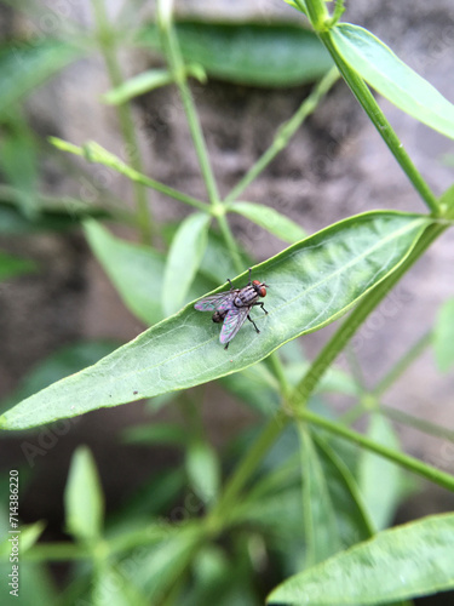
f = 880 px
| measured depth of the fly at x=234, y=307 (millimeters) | 119 |
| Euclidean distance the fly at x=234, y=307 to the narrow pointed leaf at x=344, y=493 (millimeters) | 40 |
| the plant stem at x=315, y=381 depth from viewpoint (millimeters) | 136 |
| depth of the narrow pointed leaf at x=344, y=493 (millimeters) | 139 |
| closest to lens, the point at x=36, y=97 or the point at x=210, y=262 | point at x=210, y=262 |
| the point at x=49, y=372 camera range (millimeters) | 202 |
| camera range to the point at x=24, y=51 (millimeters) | 179 |
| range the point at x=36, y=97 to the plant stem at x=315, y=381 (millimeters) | 99 |
